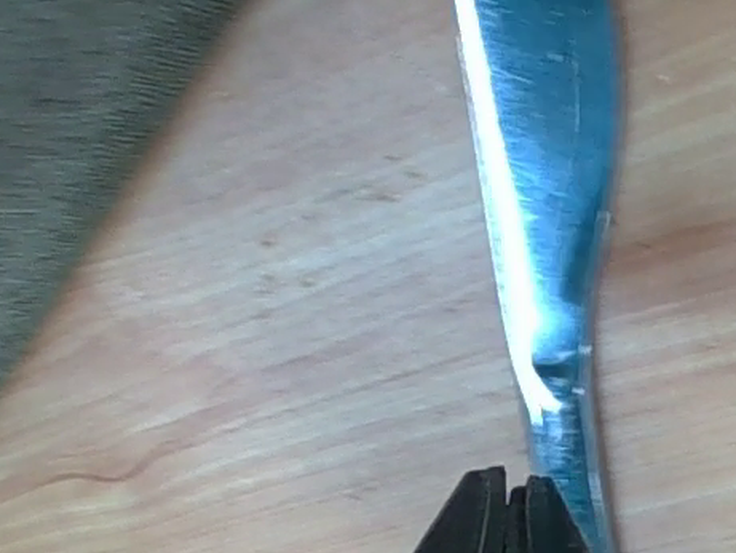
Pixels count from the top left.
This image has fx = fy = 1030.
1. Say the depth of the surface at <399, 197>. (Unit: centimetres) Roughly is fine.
Looks like 17 centimetres.
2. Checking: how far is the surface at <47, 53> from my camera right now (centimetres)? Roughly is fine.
It's 18 centimetres away.
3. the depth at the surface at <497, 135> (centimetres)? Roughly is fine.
Around 16 centimetres.
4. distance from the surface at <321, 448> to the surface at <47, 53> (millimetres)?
Approximately 86 millimetres.
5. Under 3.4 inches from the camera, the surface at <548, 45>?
No.
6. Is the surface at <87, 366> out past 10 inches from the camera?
No.
